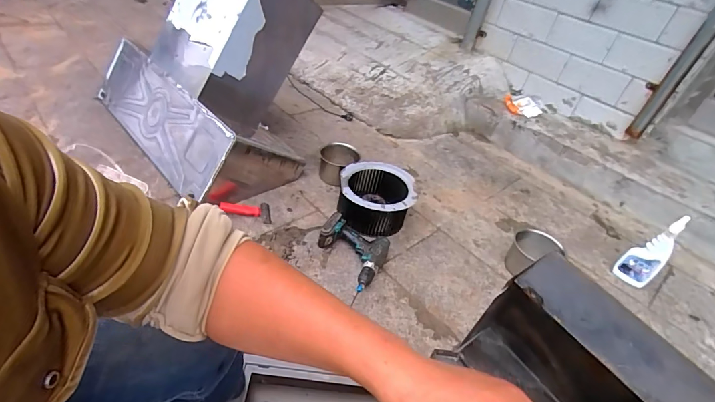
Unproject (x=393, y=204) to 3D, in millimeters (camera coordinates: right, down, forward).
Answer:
(107, 11, 1171)

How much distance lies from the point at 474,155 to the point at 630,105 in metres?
0.792

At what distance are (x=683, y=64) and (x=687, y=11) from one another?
0.697ft

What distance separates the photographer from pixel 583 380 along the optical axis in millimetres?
374

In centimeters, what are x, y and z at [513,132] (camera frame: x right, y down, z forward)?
(74.3, -32.8, 187.1)

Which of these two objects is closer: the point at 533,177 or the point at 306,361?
the point at 306,361

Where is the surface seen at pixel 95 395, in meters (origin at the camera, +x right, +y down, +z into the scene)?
(-0.276, 0.204, 0.390)

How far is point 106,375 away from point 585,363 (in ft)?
1.560

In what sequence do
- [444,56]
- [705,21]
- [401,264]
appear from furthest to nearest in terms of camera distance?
[444,56] → [705,21] → [401,264]

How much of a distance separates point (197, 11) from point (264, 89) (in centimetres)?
35.6

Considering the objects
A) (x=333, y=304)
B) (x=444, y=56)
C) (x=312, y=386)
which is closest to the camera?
(x=333, y=304)

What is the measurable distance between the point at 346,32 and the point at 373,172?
1.459m

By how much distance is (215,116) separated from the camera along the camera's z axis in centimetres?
118.5

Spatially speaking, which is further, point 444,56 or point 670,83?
point 444,56

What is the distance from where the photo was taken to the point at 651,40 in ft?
5.812

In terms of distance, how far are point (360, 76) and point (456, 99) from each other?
1.732 feet

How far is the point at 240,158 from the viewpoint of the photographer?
137.8cm

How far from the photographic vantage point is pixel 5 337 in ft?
0.628

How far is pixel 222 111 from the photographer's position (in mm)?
1270

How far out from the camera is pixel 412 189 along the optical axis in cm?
125.0

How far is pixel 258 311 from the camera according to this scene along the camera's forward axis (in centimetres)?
30.4

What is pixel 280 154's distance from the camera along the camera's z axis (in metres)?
1.286

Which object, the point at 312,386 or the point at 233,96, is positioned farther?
the point at 233,96
